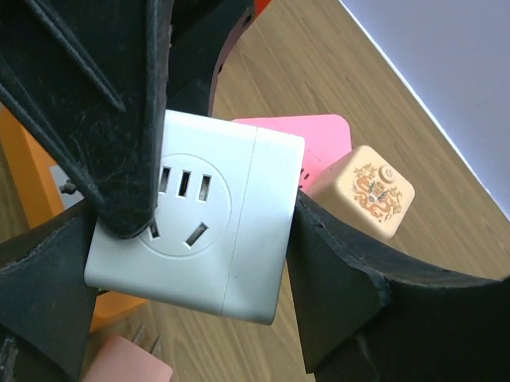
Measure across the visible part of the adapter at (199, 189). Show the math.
Actual size: about 5.7 cm
Edge pixels: (177, 305), (214, 118)
Size in pixels = sqrt((214 - 177)^2 + (305 - 118)^2) = 191 px
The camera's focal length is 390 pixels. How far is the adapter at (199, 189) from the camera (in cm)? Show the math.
Distance = focal length * actual size / size in pixels = 390 * 5.7 / 191 = 11.6 cm
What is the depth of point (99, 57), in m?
0.106
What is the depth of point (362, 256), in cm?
8.1
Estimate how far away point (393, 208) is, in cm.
27.8
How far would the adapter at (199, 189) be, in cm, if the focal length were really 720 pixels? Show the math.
Distance = focal length * actual size / size in pixels = 720 * 5.7 / 191 = 21.5 cm
